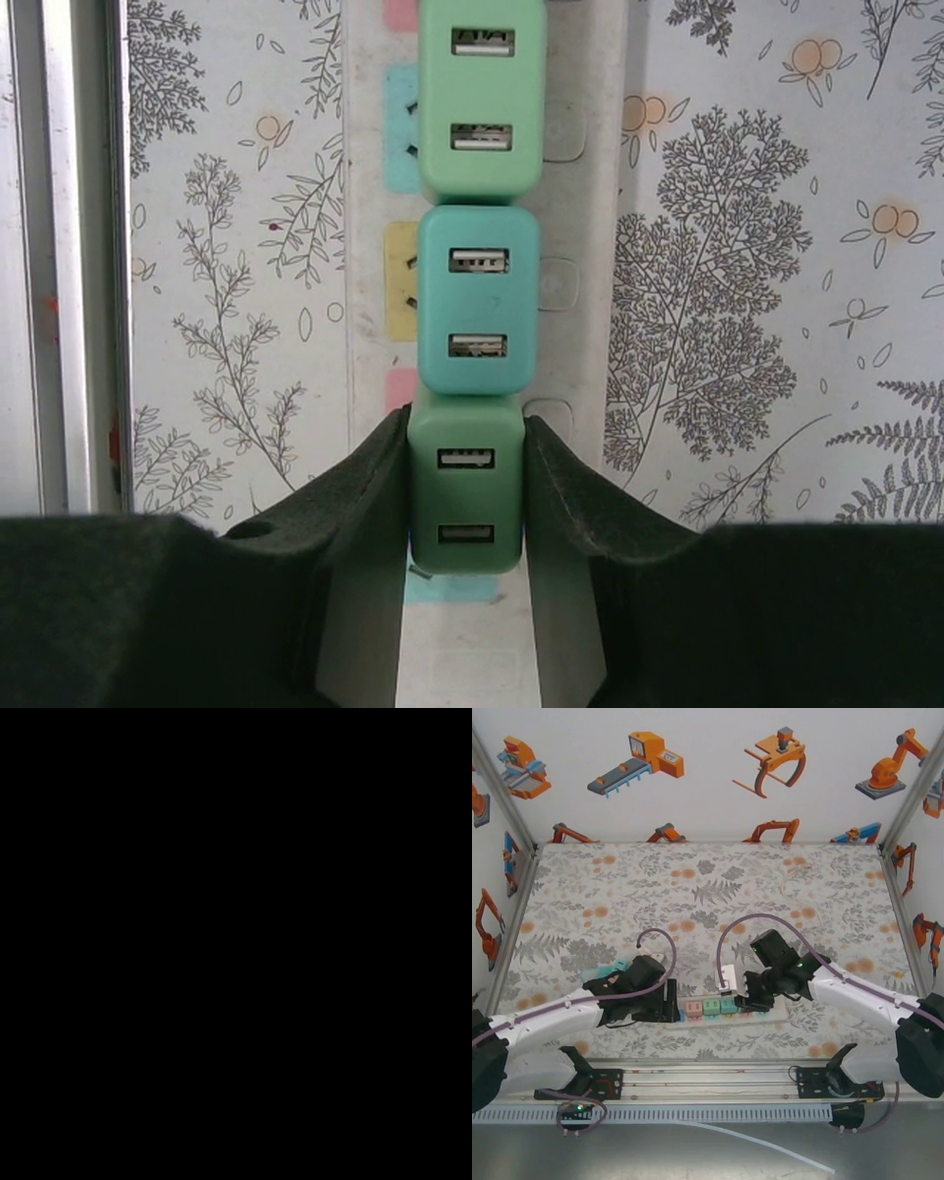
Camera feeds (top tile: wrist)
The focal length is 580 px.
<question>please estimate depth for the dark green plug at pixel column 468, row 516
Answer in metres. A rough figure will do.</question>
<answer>0.13</answer>
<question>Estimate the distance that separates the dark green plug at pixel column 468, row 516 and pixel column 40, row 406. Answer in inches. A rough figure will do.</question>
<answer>7</answer>
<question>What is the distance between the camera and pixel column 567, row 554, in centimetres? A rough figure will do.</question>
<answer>7</answer>
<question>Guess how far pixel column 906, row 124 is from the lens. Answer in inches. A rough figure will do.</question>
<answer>8</answer>
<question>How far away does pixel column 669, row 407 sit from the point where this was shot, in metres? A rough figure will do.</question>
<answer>0.21</answer>
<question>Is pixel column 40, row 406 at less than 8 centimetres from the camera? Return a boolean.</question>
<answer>False</answer>
